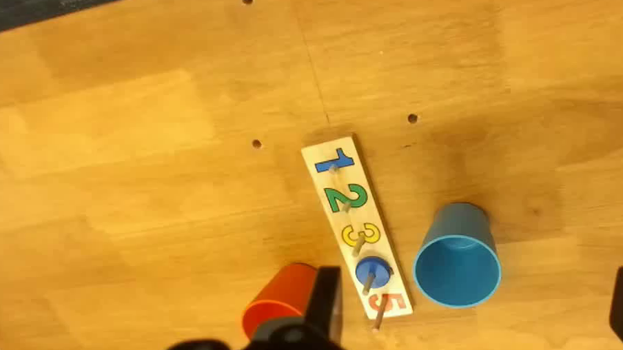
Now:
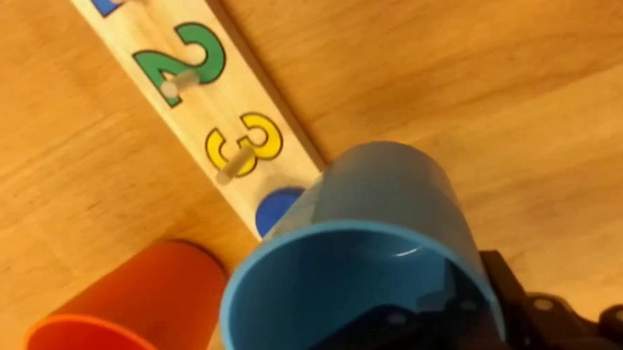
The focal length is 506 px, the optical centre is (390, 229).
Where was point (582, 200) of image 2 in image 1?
[507, 289]
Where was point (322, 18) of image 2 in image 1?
[412, 193]
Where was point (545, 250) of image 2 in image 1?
[486, 307]
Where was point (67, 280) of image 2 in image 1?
[233, 269]
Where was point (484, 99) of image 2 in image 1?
hidden
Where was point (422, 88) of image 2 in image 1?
hidden
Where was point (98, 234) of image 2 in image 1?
[263, 252]
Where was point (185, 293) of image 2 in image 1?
hidden
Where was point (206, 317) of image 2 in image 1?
hidden
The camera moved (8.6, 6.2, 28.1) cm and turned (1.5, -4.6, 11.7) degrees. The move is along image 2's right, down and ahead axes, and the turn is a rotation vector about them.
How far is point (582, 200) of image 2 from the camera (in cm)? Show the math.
Match in image 1: (507, 289)
Lens distortion: small
With the camera's turn undone = (507, 289) rotated by (-1.5, 4.6, -11.7) degrees = (562, 274)
Disparity in y = 274 − 200 = 74 px
Pixels from centre = 274 − 229 = 45 px
Depth = (focal length × move down − pixels from centre × move ahead) / disparity = (506 × 6.2 − 45 × 28.1) / 74 = (3137.2 − 1264.5) / 74 = 1872.7 / 74 = 25.3 cm
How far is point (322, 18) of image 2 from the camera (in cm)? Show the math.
Match in image 1: (412, 193)
Lens distortion: small
With the camera's turn undone = (412, 193) rotated by (-1.5, 4.6, -11.7) degrees = (446, 198)
Disparity in y = 198 − 18 = 180 px
Pixels from centre = 198 − 229 = -31 px
Depth = (focal length × move down − pixels from centre × move ahead) / disparity = (506 × 6.2 − (-31) × 28.1) / 180 = (3137.2 − (-871.1)) / 180 = 4008.3 / 180 = 22.3 cm
